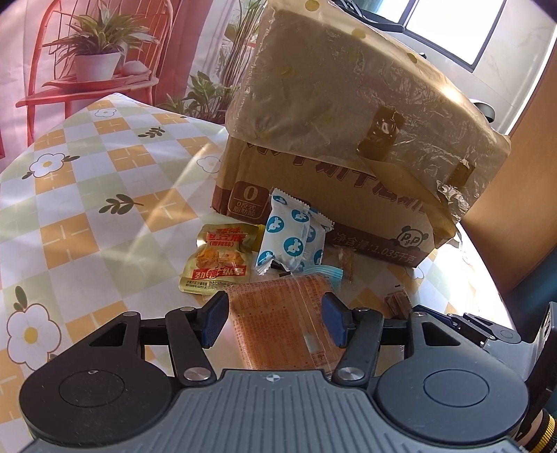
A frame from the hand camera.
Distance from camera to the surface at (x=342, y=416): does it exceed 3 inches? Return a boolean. false
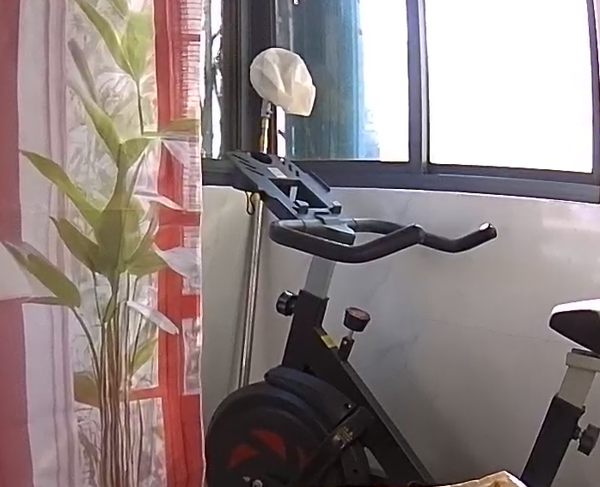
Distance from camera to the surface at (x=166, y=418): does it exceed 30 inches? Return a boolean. true
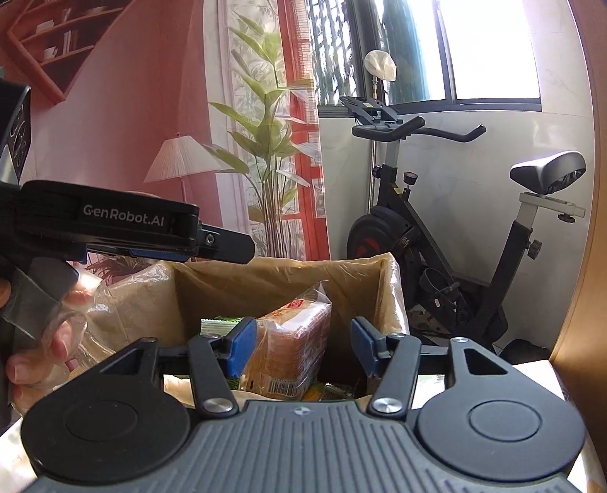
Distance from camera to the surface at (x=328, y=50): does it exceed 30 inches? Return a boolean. true
